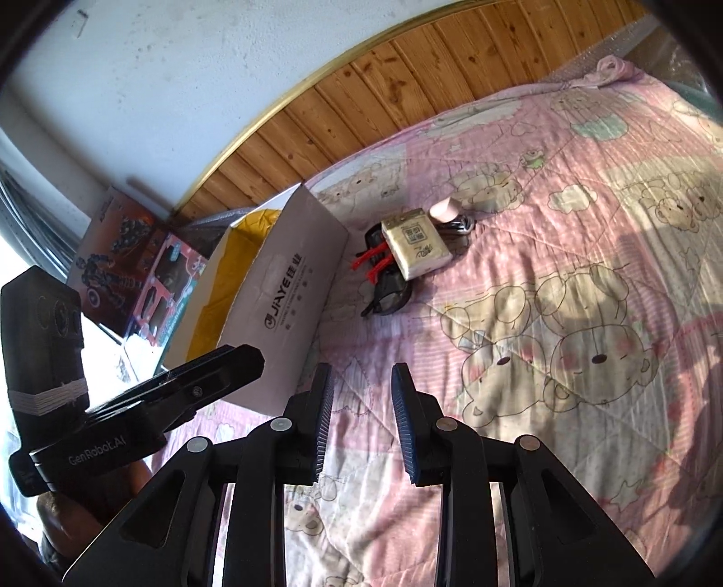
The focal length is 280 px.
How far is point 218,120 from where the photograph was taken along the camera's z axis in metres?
0.521

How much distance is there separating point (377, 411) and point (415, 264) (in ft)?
0.510

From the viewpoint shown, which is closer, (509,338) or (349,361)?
(509,338)

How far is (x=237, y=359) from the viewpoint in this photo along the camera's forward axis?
0.126 meters

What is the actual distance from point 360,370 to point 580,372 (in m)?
0.220

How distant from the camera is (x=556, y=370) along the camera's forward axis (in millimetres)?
176

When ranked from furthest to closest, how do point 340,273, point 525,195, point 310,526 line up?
point 340,273 > point 525,195 > point 310,526

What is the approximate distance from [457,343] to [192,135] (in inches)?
30.78

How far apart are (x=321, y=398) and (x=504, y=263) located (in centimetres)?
23.8

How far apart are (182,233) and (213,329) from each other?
0.554 metres

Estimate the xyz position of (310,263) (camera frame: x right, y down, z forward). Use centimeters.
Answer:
(-6.4, -4.8, 37.4)

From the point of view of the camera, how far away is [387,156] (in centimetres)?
52.8

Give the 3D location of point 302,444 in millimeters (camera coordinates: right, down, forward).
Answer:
(-17, 44, 75)

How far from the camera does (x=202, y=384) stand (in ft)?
0.359

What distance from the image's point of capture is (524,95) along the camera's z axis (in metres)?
0.367

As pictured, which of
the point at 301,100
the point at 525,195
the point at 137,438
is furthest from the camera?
the point at 301,100

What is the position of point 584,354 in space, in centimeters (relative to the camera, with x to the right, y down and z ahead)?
(18.2, 4.5, 16.6)

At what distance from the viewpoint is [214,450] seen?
6.7 cm

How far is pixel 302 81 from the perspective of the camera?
0.443m

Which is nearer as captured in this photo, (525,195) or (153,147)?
(525,195)

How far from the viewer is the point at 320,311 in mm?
386

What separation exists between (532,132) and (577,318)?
0.327m

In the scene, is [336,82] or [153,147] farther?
[153,147]
